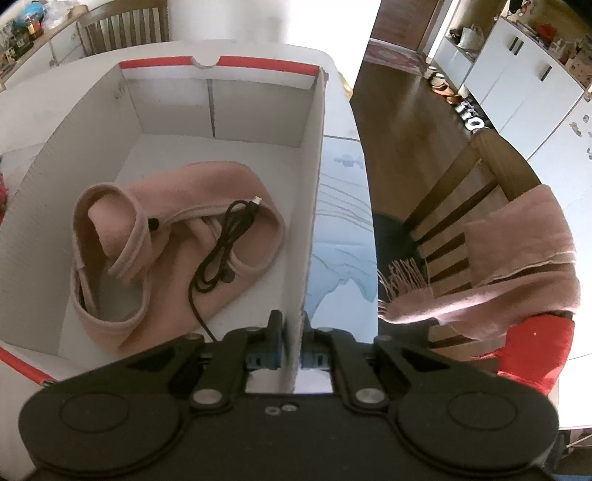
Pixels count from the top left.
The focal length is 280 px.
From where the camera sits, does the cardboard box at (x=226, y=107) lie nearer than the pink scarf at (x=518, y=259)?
yes
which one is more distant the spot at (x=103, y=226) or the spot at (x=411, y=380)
the spot at (x=103, y=226)
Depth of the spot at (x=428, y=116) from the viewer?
approximately 62.0 in
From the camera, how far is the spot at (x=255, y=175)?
approximately 8.9 in
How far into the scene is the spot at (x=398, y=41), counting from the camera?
approximately 78.1 in
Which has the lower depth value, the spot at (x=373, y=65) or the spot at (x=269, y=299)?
the spot at (x=269, y=299)
